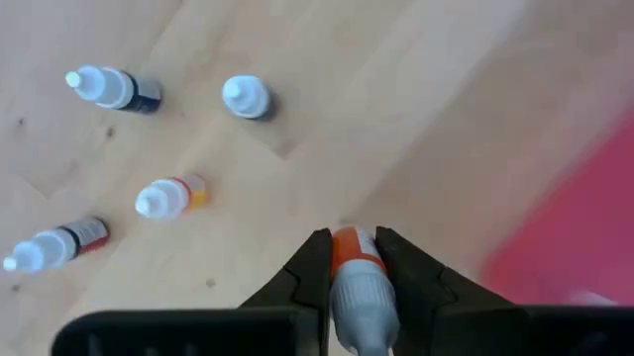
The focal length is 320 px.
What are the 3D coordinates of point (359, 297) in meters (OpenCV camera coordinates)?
(0.009, 0.026, 0.071)

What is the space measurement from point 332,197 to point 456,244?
7.3cm

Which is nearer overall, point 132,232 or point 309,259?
point 309,259

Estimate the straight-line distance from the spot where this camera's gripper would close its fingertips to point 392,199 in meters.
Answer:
0.073

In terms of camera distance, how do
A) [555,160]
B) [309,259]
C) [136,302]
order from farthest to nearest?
[136,302]
[555,160]
[309,259]

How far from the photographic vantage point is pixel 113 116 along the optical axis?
17.7cm

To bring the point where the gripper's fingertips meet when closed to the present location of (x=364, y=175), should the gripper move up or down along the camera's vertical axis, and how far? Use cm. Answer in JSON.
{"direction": "up", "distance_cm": 2.2}

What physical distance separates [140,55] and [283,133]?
8.9 centimetres

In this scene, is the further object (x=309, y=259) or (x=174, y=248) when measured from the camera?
(x=174, y=248)

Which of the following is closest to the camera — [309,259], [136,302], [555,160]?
[309,259]

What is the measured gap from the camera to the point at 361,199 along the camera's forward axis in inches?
6.94

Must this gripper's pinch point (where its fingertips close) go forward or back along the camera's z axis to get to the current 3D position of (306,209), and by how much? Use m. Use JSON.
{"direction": "forward", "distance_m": 0.069}

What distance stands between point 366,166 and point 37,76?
0.621 ft

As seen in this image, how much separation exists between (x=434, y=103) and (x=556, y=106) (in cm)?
6.3

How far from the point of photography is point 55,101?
17.8cm

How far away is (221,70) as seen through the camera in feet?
0.562

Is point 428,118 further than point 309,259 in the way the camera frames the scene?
Yes

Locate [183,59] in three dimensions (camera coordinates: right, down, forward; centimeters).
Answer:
(-7.3, -6.6, 17.2)

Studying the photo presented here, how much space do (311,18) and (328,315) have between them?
15.0cm

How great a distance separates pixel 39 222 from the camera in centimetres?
18.6

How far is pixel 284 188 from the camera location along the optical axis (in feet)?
0.582

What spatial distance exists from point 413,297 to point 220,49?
157 mm

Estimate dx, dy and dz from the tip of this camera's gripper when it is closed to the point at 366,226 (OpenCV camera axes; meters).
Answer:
(0.016, 0.006, 0.068)

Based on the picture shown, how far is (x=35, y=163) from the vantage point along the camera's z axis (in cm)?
18.2

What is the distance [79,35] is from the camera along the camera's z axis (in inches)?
6.81

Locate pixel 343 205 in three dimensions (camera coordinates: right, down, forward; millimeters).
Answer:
(13, 13, 177)

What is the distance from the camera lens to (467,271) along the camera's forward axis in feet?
0.584
